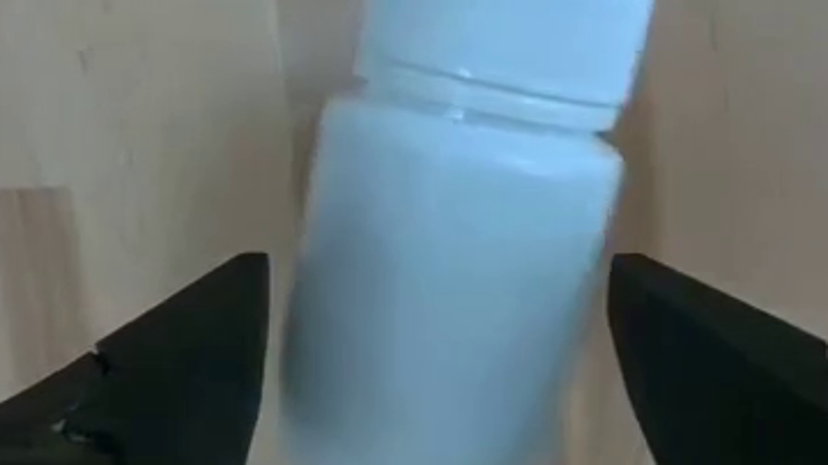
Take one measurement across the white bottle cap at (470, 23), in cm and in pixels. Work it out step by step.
Physical size ≈ 3.4 cm
Endpoints: (368, 5), (640, 53)
Size in pixels = √((640 - 368)² + (53 - 5)²) = 276 px
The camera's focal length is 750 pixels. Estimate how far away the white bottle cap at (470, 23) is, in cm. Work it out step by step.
Depth = focal length · physical size / size in pixels = 750 · 3.4 / 276 = 9.2 cm
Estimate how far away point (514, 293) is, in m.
0.091
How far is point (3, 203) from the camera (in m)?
0.142
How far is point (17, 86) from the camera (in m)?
0.138
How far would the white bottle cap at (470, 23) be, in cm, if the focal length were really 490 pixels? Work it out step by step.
Depth = focal length · physical size / size in pixels = 490 · 3.4 / 276 = 6.0 cm
